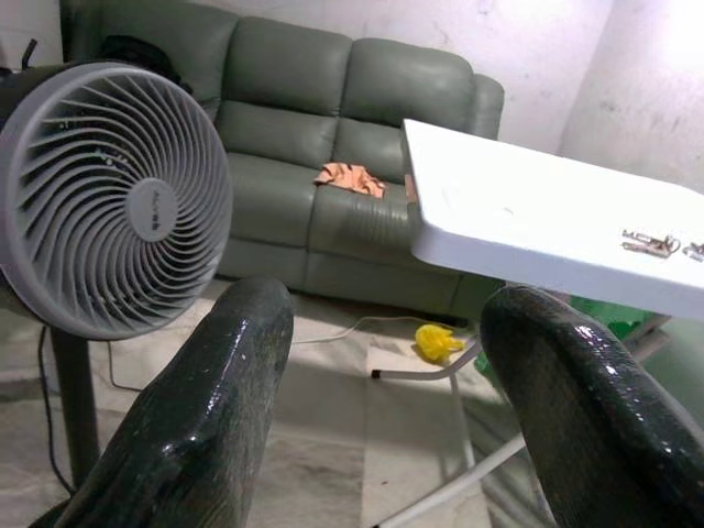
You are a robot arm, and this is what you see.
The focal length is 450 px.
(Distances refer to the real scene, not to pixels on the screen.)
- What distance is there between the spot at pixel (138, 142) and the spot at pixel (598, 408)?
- 17.4 inches
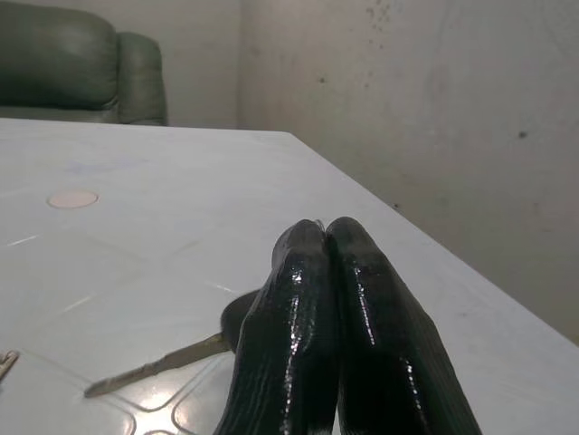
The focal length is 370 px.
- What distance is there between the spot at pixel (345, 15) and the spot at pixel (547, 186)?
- 24.4 inches
